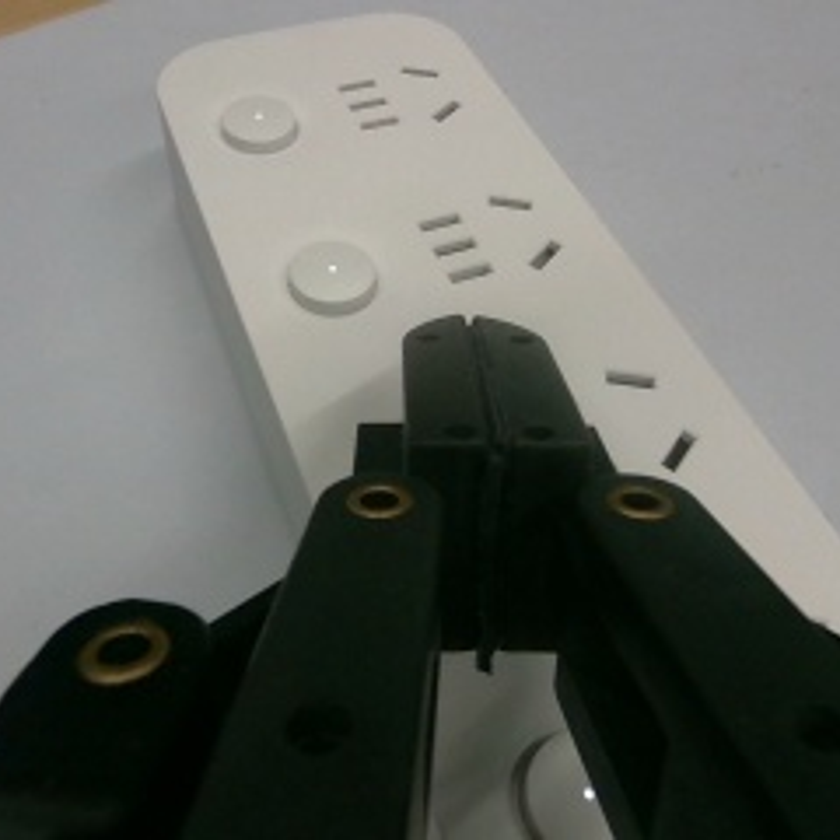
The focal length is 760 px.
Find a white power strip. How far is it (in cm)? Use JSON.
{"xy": [383, 208], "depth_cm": 14.1}
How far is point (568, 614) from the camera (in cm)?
7.8
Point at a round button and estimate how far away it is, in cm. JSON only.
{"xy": [334, 271], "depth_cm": 12.9}
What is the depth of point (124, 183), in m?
0.18
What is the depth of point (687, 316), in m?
0.17
